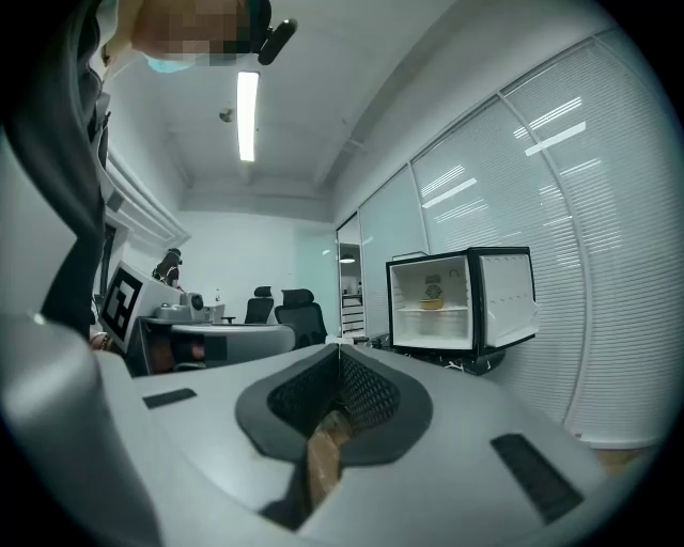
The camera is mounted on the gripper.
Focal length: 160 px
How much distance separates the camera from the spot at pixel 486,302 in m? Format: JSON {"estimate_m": 0.52}
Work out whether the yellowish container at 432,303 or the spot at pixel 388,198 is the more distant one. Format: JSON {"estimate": "spot at pixel 388,198"}
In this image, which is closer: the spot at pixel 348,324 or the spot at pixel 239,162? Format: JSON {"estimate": "spot at pixel 239,162"}
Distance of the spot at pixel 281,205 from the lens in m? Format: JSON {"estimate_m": 2.79}
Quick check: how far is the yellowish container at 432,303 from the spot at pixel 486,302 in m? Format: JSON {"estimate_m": 0.25}
